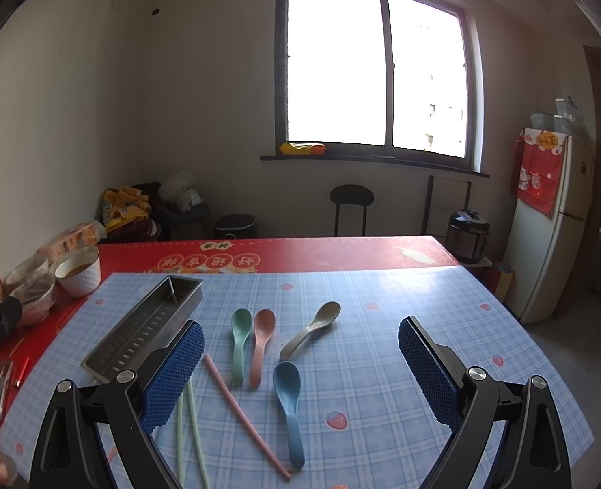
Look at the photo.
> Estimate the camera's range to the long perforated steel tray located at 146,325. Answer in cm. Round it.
Approx. 39 cm.
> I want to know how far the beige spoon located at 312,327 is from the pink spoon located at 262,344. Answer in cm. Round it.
Approx. 9 cm.
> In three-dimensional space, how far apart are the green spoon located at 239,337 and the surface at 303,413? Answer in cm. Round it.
Approx. 16 cm.
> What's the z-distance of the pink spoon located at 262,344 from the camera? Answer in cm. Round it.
Approx. 35 cm.
